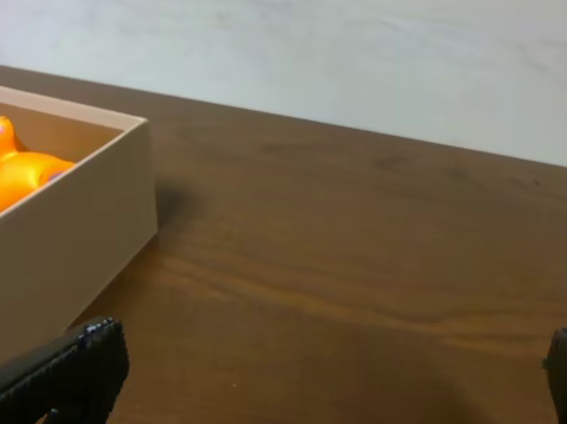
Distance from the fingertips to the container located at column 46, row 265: twenty-three centimetres.
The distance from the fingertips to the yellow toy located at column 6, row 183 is twenty-six centimetres.
